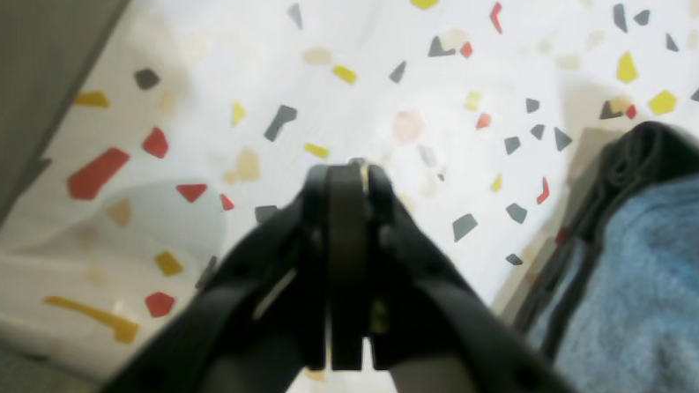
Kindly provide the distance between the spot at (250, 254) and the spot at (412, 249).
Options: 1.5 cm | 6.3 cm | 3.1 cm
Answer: 3.1 cm
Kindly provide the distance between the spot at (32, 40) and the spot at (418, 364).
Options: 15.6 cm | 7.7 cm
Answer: 15.6 cm
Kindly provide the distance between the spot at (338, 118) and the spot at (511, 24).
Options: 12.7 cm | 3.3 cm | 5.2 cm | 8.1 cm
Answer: 8.1 cm
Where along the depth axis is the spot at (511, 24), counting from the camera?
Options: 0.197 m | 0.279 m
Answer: 0.197 m
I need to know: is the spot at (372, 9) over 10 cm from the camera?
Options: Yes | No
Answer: Yes
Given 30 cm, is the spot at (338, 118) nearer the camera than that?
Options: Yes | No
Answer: Yes
